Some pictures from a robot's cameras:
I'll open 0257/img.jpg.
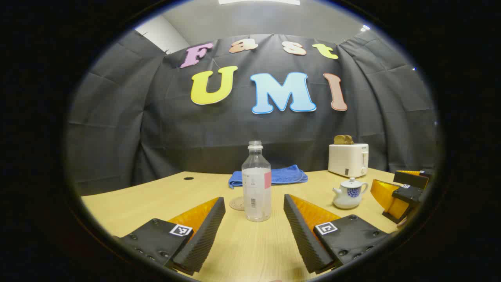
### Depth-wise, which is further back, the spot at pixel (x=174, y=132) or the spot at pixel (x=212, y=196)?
the spot at pixel (x=174, y=132)

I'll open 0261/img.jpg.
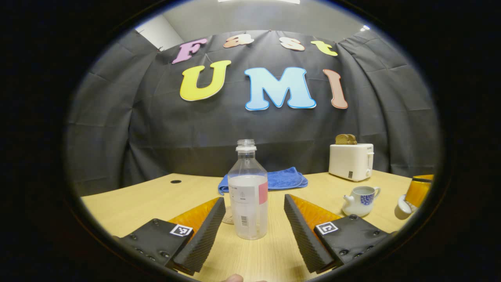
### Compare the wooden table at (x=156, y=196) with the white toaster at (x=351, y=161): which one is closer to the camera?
the wooden table

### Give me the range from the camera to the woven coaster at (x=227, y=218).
26.2cm

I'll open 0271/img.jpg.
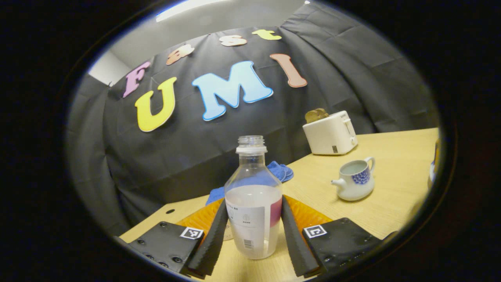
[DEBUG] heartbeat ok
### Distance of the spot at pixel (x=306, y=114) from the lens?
55.4cm

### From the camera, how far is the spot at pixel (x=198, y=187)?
59.1cm

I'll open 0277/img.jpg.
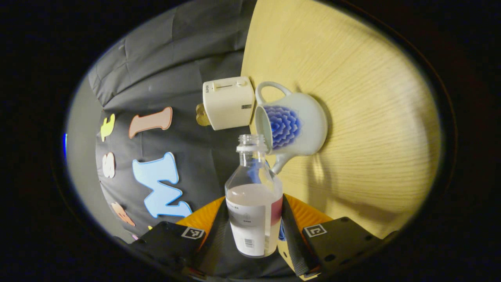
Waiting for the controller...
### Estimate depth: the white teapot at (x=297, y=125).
10.3cm

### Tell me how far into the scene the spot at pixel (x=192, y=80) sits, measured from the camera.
61.0cm

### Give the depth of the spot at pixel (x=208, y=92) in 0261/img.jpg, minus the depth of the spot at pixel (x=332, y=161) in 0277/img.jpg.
54.3cm

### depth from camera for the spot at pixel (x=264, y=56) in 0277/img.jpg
23.1cm

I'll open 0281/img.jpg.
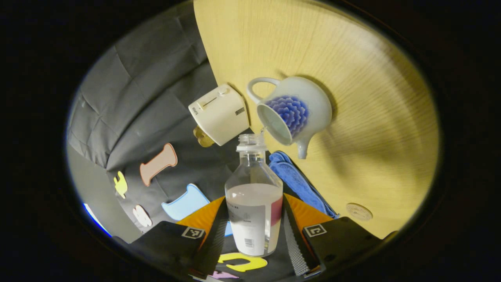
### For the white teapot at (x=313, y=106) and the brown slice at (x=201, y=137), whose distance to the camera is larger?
the brown slice

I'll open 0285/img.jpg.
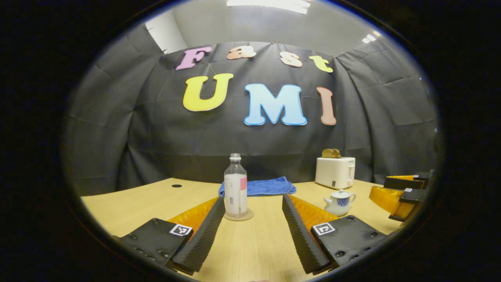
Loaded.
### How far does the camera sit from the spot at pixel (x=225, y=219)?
31.3cm

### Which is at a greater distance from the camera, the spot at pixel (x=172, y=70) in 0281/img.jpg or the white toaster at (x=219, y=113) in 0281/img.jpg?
the spot at pixel (x=172, y=70) in 0281/img.jpg

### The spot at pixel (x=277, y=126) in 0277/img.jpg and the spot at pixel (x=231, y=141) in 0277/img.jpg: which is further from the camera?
the spot at pixel (x=231, y=141) in 0277/img.jpg

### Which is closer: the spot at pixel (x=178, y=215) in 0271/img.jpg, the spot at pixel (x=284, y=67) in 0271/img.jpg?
the spot at pixel (x=178, y=215) in 0271/img.jpg

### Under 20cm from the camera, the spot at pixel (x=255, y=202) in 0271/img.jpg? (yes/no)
yes

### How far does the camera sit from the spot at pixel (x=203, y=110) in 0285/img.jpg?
73.4cm

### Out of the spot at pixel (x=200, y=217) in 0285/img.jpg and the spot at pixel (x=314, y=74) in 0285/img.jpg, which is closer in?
the spot at pixel (x=200, y=217) in 0285/img.jpg

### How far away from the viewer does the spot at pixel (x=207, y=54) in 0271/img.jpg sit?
61.3cm

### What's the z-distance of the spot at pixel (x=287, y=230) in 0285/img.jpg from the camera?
23.8cm

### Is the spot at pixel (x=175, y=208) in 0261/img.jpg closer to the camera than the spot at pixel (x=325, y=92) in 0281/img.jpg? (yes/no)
no

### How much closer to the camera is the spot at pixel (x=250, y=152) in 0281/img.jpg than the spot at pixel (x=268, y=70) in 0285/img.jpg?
66.1cm

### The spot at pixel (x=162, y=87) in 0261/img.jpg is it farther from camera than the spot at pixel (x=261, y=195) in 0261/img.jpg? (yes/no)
yes

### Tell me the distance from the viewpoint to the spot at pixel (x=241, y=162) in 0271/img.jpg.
12.3cm

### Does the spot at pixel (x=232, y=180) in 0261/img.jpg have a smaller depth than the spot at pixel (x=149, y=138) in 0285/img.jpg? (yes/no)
yes

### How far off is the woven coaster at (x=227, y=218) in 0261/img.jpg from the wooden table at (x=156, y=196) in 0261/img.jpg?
32.8cm

